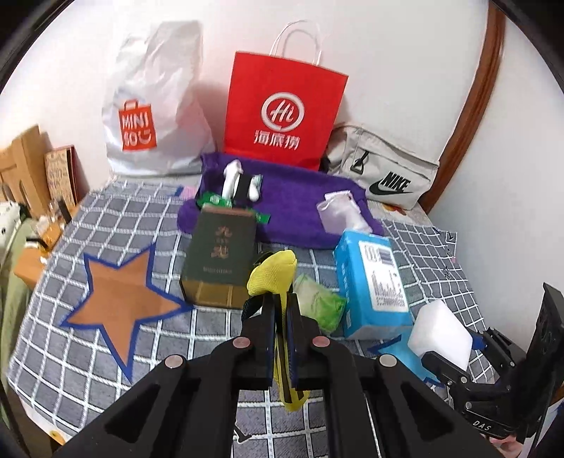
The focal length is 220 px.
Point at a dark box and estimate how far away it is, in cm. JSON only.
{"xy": [216, 271], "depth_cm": 22.1}
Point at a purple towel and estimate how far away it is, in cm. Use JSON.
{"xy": [290, 191], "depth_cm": 45.6}
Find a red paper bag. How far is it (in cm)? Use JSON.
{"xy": [282, 104], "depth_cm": 36.7}
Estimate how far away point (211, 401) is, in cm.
4.8
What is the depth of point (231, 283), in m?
0.216
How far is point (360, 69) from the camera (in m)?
0.391
